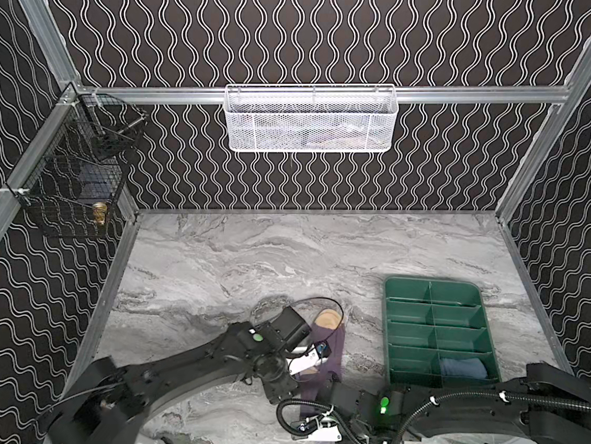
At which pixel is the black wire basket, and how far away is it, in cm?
(74, 187), 94.8 cm
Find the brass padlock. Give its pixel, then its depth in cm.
(99, 207), 83.7 cm
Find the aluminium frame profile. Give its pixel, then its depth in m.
(65, 64), 0.877 m
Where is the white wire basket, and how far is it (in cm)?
(253, 118), 87.1 cm
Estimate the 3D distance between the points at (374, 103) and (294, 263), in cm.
46.7
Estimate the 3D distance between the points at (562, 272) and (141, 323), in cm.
107.1
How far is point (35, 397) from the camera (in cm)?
82.4
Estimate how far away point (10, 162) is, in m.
0.74
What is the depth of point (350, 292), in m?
1.05
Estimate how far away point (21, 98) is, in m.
0.77
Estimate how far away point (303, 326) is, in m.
0.69
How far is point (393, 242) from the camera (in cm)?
115.9
